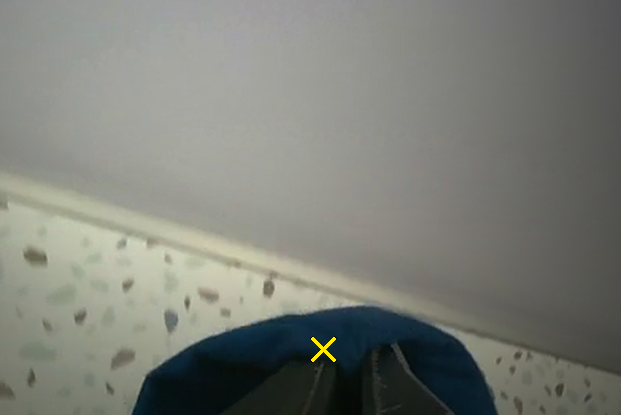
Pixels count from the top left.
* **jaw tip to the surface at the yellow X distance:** 3 cm
